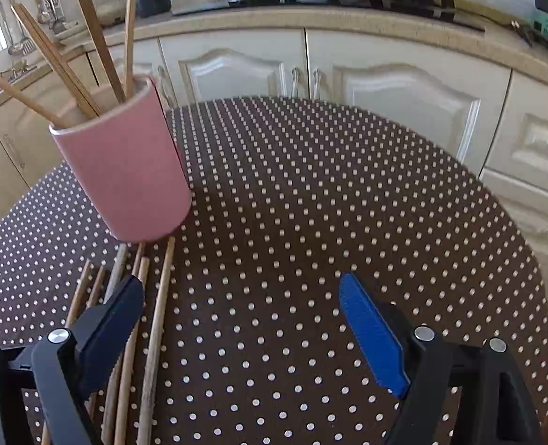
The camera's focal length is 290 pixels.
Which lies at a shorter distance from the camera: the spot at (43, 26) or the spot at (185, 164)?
the spot at (185, 164)
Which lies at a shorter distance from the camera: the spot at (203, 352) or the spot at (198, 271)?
the spot at (203, 352)
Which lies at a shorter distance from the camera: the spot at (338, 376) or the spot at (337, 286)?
the spot at (338, 376)
